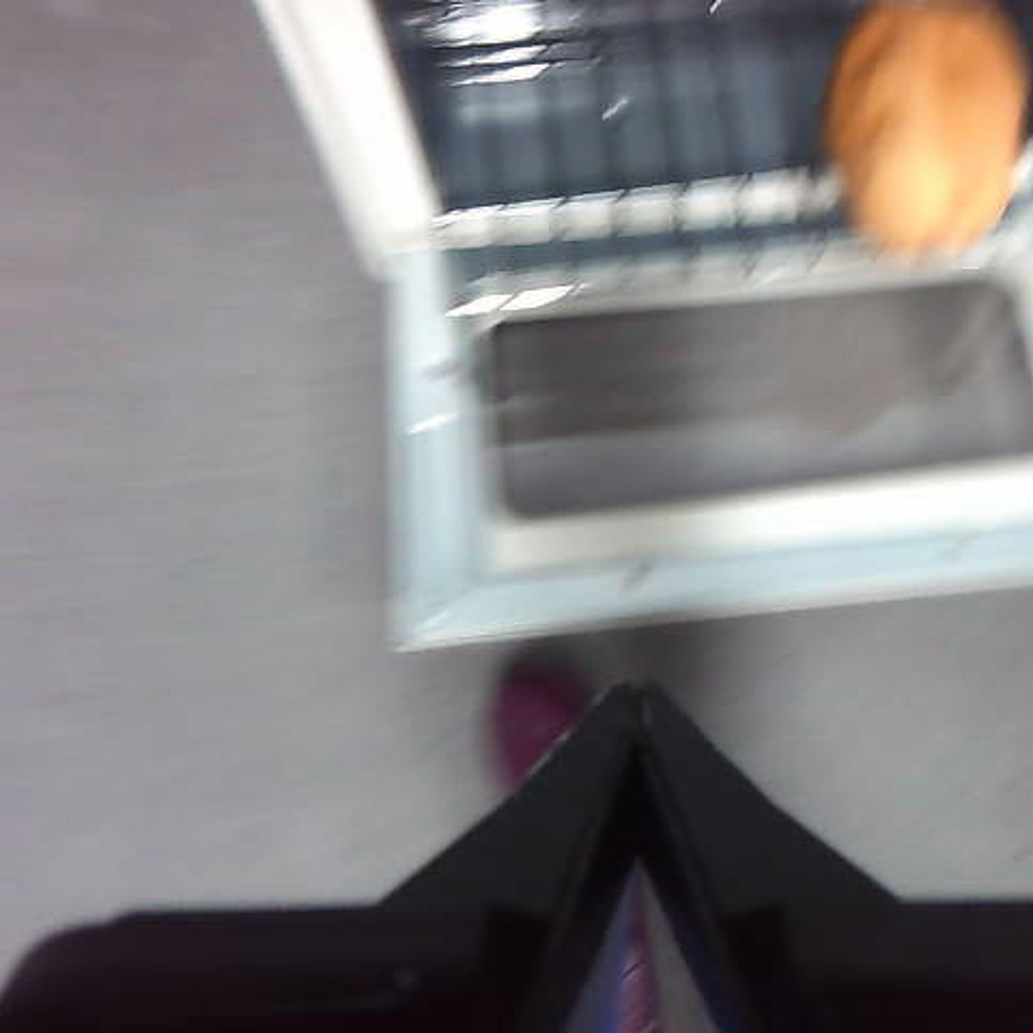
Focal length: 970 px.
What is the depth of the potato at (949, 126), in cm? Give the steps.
Actual span ≈ 6.0 cm
Opposite edges: (825, 126), (1023, 126)
Span in the image = 1023 - 825 = 198 px
Depth = focal length · actual span / span in the image = 970 · 6.0 / 198 = 29.4 cm
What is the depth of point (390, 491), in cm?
41.7
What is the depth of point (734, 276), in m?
0.414
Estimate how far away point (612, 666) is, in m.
0.396
